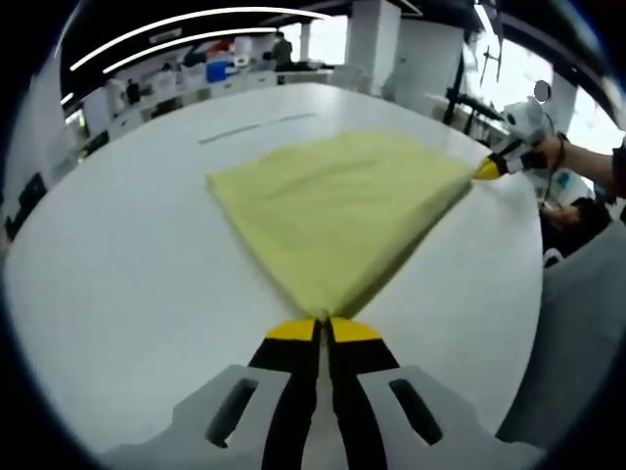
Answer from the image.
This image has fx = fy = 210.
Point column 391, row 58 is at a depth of 292.0 centimeters.
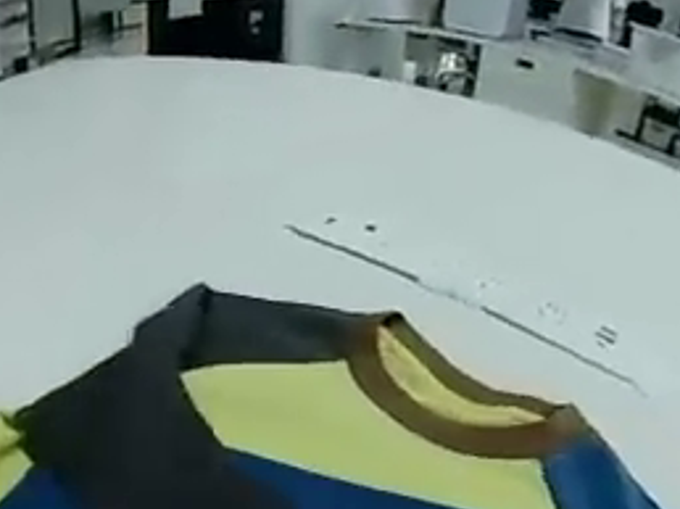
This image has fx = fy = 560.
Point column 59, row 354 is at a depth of 30.9 centimeters.
